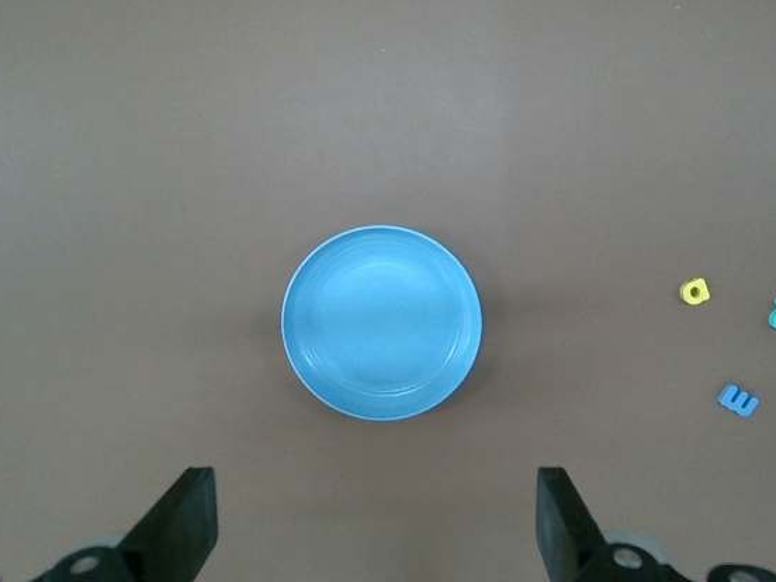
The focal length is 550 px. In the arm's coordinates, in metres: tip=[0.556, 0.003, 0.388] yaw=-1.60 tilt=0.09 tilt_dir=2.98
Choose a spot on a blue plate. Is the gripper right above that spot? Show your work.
Blue plate: at (381, 305)
Going straight down, the gripper lands at: (406, 269)
Error right in the picture ≈ -0.026 m
Error up in the picture ≈ -0.037 m
Picture right, in the arm's axes = (cos(yaw), sin(yaw)) = (cos(-1.60), sin(-1.60)) = (-0.029, -1.000)
Picture up, in the arm's axes = (-sin(yaw), cos(yaw)) = (1.000, -0.029)
Move = error right · picture right + error up · picture up = -0.026 · (-0.029, -1.000) + (-0.037) · (1.000, -0.029) = (-0.036, 0.027) m
Target = tip + move = (0.556, 0.003) + (-0.036, 0.027) = (0.520, 0.030) m
Length of the move = √((-0.036)² + 0.027²) = 0.045 m
Lined up (within 0.02 m)? 0.045 ≥ 0.02, so no
